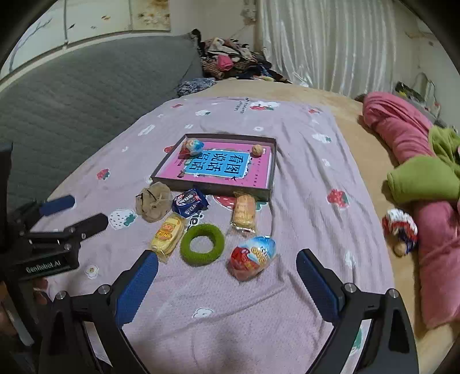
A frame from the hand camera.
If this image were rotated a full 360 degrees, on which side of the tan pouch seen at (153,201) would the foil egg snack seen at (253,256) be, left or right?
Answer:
right
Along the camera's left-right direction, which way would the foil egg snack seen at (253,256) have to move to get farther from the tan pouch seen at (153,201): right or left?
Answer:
right
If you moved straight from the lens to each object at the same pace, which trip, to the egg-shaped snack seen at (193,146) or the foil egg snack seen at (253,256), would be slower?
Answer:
the egg-shaped snack
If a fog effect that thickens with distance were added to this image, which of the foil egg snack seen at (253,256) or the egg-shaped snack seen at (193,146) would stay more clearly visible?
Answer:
the foil egg snack
